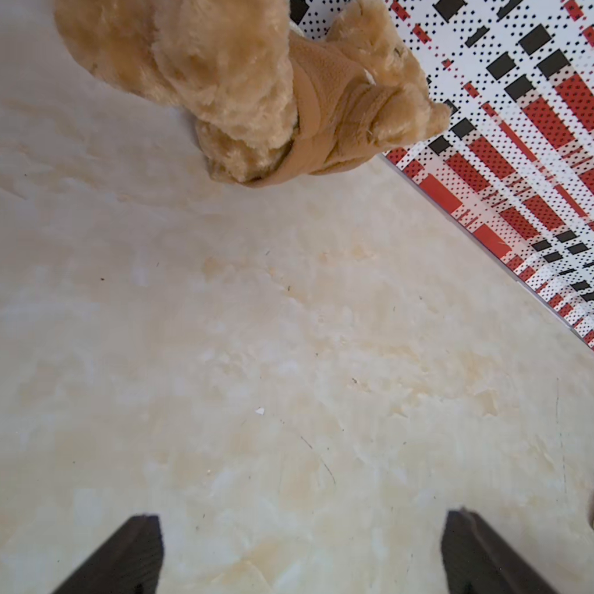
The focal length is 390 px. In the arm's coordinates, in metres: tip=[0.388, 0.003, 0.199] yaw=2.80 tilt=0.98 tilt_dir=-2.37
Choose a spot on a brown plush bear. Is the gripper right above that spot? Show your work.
Brown plush bear: pixel (297, 106)
Going straight down, the gripper lands at: (132, 496)
Offset right in the picture ≈ 0.050 m
Offset up in the picture ≈ 0.228 m
Picture right, in the arm's axes = (cos(yaw), sin(yaw)) = (cos(2.80), sin(2.80)) = (-0.942, 0.335)
Picture up, in the arm's axes = (-sin(yaw), cos(yaw)) = (-0.335, -0.942)
Move = offset right * picture right + offset up * picture up = 0.050 * (-0.942, 0.335) + 0.228 * (-0.335, -0.942) = (-0.123, -0.198) m
New position = tip + move = (0.388, 0.003) + (-0.123, -0.198) = (0.265, -0.195) m
Distance to move = sqrt((-0.123)^2 + (-0.198)^2) = 0.233 m
Lined up (within 0.02 m)? 0.233 >= 0.02, so no
